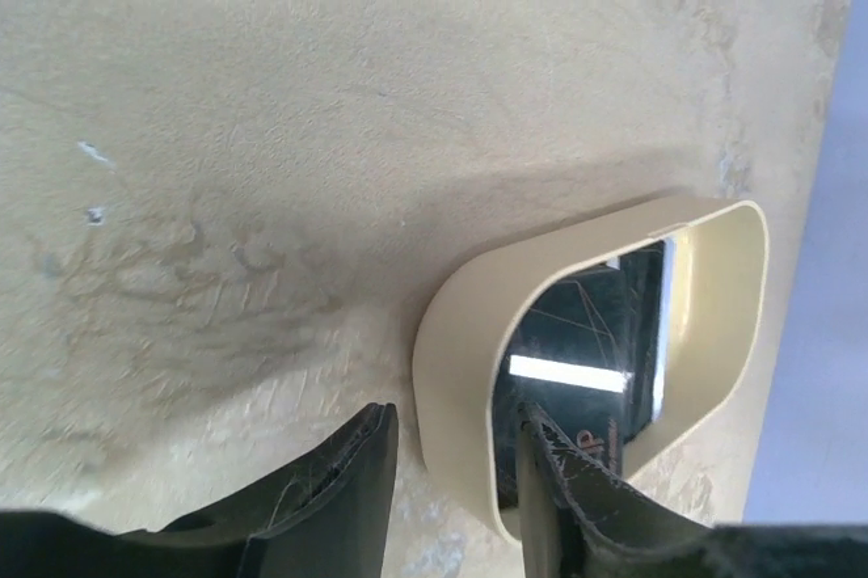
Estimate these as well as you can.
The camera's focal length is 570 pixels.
Q1. side-to-side offset of the tan tray near (481, 302) from fingertips
A1. From here, 0.7 centimetres right.

Q2. Tell me how much farther the gripper must advance to line up with the tan tray near (481, 302).
A2. Estimated 3.4 centimetres.

